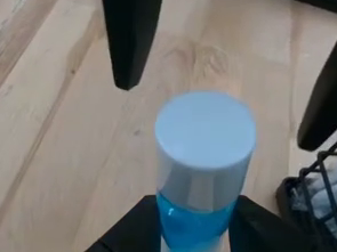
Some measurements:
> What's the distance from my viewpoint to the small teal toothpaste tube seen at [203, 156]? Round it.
The camera is 0.07 m from the small teal toothpaste tube seen at [203, 156].
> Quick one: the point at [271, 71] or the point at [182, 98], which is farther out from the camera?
The point at [271, 71], it's more distant.
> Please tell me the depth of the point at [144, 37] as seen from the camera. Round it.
It's 0.10 m away.
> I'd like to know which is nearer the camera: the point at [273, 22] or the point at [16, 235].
That's the point at [16, 235].
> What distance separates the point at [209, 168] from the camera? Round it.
It's about 0.07 m away.
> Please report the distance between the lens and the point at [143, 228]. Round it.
Close to 0.08 m.
